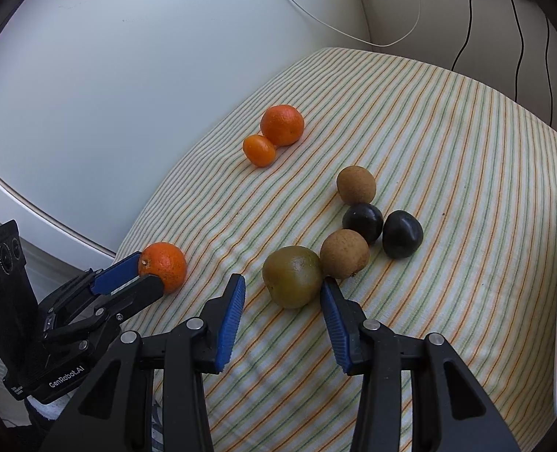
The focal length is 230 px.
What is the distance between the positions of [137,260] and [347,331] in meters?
0.16

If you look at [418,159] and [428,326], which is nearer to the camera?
[428,326]

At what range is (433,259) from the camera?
0.10 m

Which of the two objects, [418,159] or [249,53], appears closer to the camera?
[418,159]

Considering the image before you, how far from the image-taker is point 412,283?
0.10 meters

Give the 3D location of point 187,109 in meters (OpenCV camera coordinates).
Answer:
(-0.101, -0.129, 0.212)

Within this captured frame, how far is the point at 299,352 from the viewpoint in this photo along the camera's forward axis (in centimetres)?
10.4

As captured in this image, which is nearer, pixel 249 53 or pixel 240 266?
pixel 240 266

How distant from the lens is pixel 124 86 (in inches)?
5.84

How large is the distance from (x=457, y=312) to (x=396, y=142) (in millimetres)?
121

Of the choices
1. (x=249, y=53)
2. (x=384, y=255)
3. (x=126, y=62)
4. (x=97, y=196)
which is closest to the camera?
(x=384, y=255)

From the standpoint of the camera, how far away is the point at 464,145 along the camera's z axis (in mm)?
118

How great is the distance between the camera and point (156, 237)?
18.6 cm

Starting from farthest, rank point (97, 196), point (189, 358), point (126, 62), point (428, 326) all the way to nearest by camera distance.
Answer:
point (97, 196) → point (126, 62) → point (428, 326) → point (189, 358)

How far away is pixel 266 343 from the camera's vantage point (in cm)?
11.2

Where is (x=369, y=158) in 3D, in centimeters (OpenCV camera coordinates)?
(6.3, -4.7, 14.4)

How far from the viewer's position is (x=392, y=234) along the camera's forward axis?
0.10 metres

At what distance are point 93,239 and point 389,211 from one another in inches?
11.59

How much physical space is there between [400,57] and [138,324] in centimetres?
39.9

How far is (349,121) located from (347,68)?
11.1 cm

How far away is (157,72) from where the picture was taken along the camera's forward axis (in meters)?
0.16

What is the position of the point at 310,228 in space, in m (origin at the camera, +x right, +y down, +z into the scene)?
(0.019, 0.001, 0.136)

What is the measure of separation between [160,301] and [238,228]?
0.283ft
